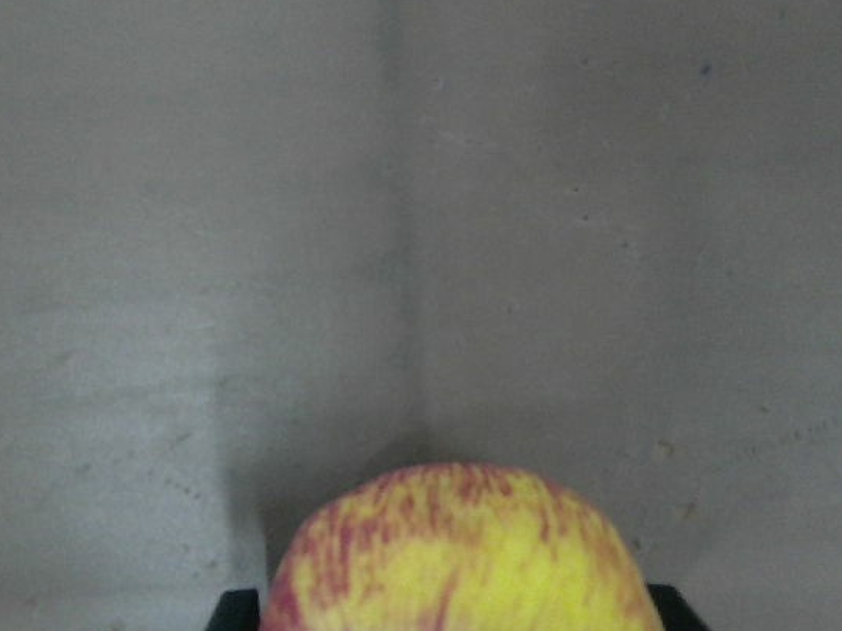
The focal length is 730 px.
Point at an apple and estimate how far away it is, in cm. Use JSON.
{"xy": [456, 594], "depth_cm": 9.8}
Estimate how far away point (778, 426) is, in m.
0.150
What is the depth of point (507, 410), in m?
0.149
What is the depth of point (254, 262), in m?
0.146
